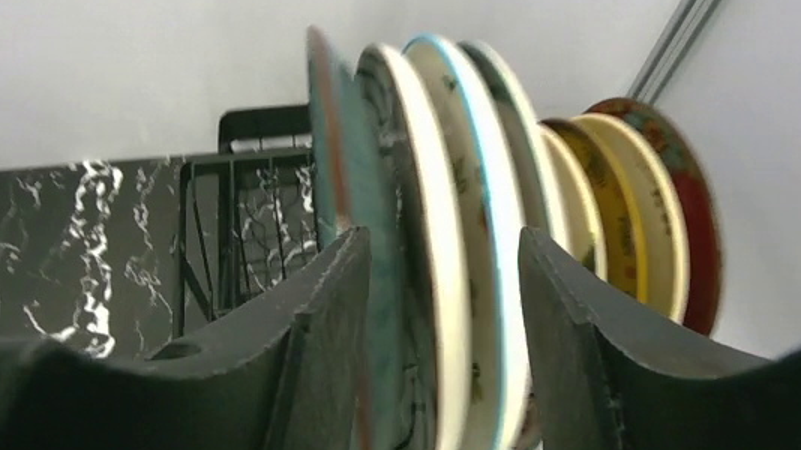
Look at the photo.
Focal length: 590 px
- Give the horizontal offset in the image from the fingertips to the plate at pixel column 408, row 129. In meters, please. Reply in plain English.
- From here, 0.012 meters to the left.
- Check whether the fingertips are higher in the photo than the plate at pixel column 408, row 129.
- No.
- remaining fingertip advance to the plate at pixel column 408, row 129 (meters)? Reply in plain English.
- 0.061 meters forward.
